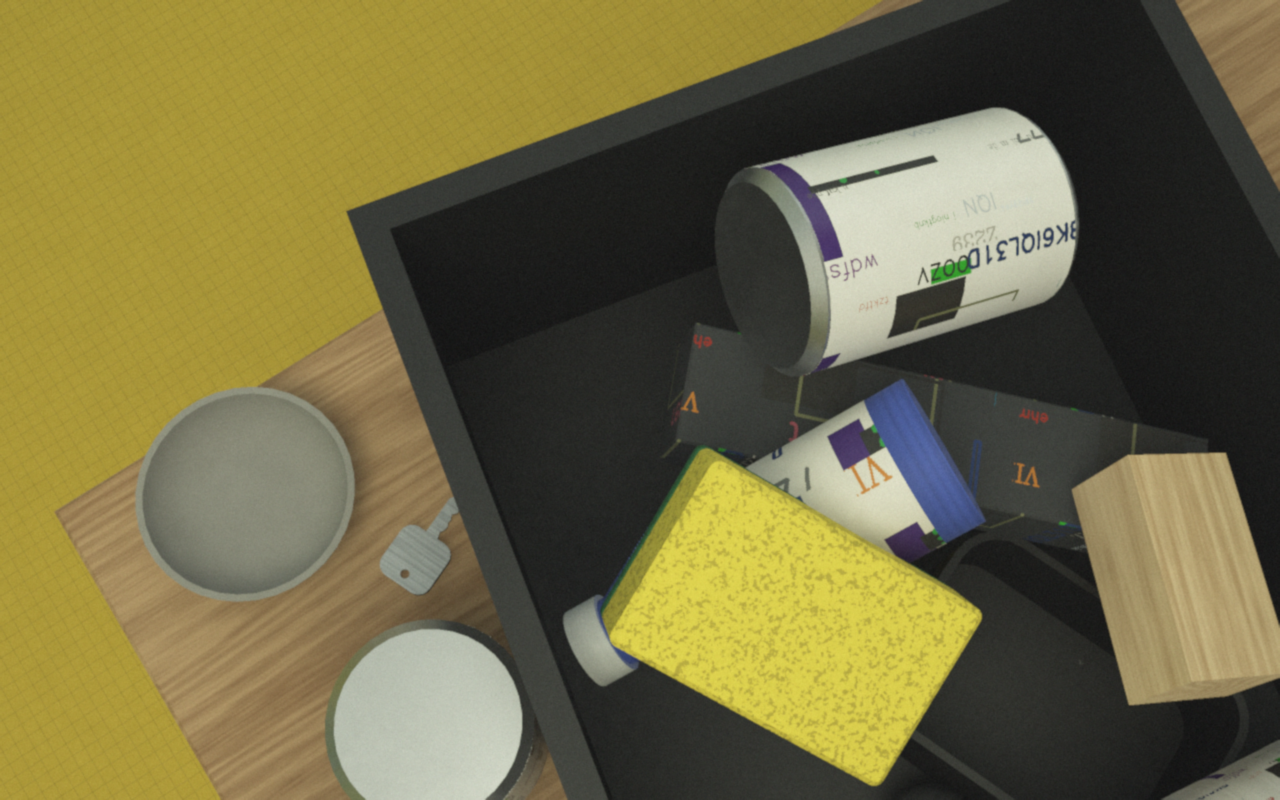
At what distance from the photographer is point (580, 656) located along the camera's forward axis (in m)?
0.536

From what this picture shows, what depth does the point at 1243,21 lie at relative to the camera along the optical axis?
73.0 cm

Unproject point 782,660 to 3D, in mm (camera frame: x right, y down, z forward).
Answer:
(45, 82, 483)

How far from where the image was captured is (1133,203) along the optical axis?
60.6 cm

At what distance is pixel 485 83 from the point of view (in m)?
1.454

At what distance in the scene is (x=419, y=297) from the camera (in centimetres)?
58.9

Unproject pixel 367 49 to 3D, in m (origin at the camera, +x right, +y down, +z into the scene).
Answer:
(-0.261, -0.336, 1.463)

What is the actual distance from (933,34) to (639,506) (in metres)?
0.238

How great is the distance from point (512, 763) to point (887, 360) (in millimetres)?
260

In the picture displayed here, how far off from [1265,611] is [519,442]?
1.020 feet

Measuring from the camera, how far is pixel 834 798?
2.075 ft

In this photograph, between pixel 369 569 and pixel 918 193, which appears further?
pixel 369 569

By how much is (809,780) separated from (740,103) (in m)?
0.283

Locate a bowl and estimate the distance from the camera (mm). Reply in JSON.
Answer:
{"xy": [245, 494], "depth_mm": 664}

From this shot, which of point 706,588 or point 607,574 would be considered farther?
point 607,574

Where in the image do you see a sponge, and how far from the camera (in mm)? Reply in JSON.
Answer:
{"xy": [787, 617], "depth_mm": 481}

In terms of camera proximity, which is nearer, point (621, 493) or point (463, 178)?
point (463, 178)

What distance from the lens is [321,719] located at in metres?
0.643

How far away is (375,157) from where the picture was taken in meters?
1.434
